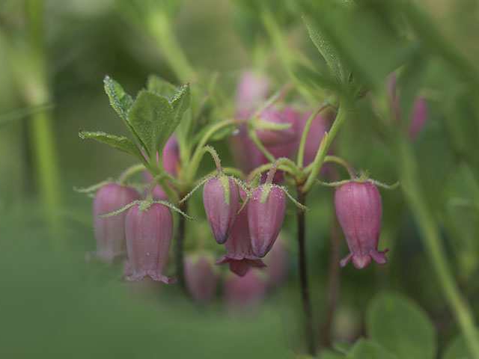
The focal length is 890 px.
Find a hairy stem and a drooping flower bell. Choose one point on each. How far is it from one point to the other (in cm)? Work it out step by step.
Hairy stem: at (304, 274), depth ≈ 14.7 cm
Drooping flower bell: at (360, 222), depth ≈ 14.6 cm
Gap in the image plane ≈ 1.3 cm
Depth gap = 14.7 - 14.6 = 0.1 cm
Straight-line distance = √(gap in the image plane² + depth gap²) = √(1.3² + 0.1²) = 1.3 cm
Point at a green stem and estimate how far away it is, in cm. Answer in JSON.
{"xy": [325, 146], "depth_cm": 13.6}
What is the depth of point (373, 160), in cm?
19.2
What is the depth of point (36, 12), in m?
0.215
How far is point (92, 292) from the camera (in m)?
0.120
